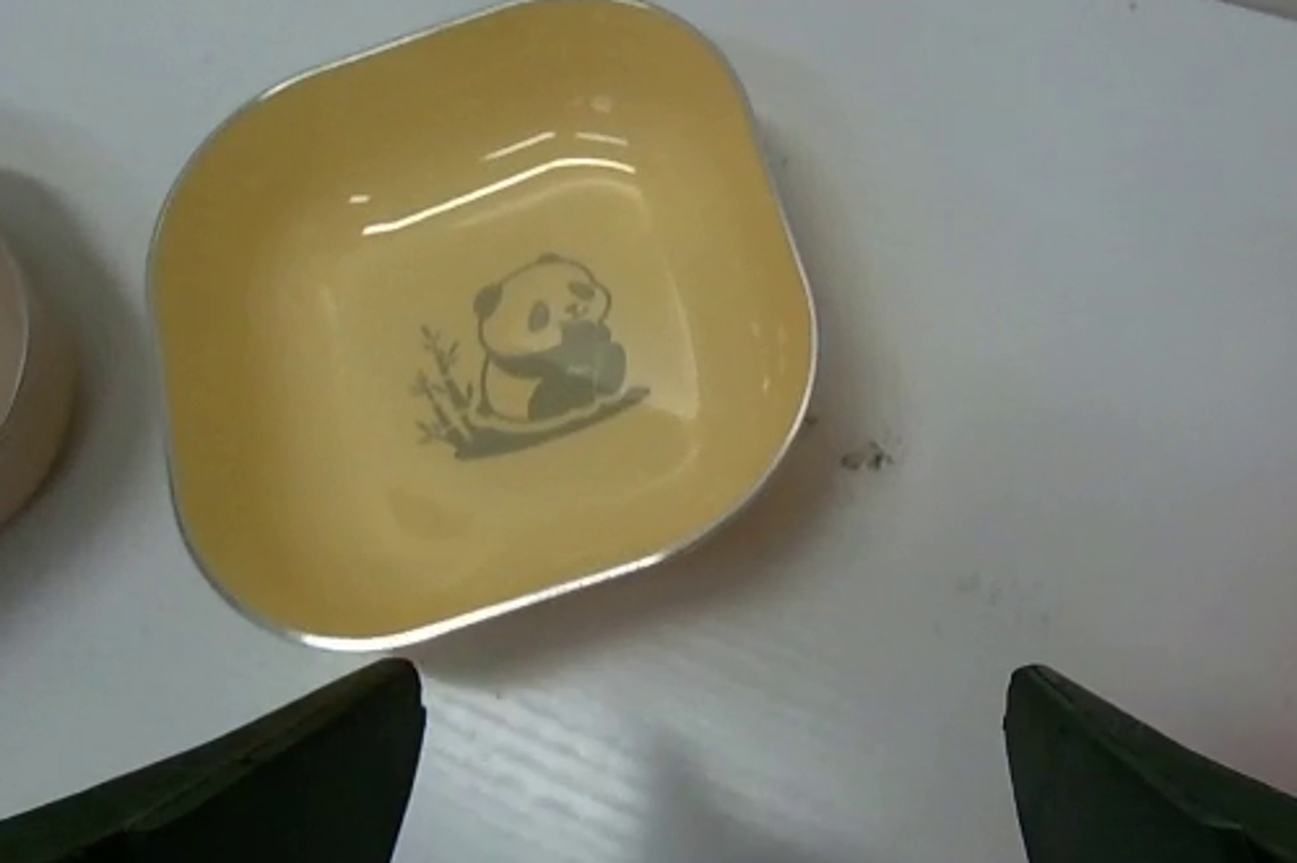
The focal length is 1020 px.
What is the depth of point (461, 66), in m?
0.26
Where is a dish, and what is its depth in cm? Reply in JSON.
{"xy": [484, 318], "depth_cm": 25.5}
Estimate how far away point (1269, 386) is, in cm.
22.5
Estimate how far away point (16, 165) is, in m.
0.29
